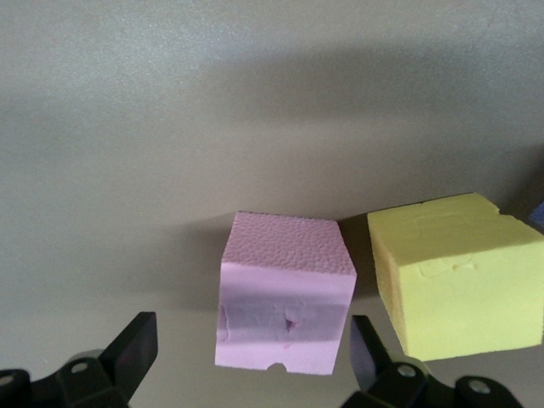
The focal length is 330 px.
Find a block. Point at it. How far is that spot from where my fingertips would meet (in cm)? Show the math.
Where the fingertips would meet: at (253, 332), depth ≈ 16.4 cm
Block: at (287, 284), depth ≈ 14.8 cm
Forward = object depth - fingertip depth = 14.8 - 16.4 = -1.6 cm
Right of the fingertips ≈ 1.6 cm
Down from the fingertips ≈ -2.8 cm
Straight-line distance = √(forward² + right² + down²) = √((-1.6)² + 1.6² + (-2.8)²) = 3.6 cm
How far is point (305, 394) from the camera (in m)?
0.257
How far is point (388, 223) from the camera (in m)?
0.178
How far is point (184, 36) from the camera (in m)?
0.160
